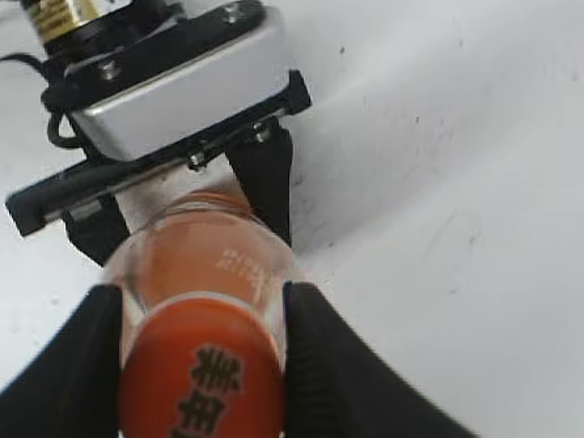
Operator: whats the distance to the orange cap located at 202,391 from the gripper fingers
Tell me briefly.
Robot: From the end effector fingertips to the orange cap located at 202,391 it is 0.8 inches.
